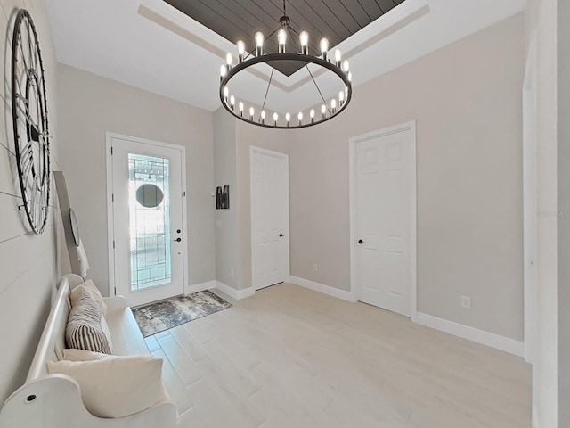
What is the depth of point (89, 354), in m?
1.089
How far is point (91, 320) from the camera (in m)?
1.261
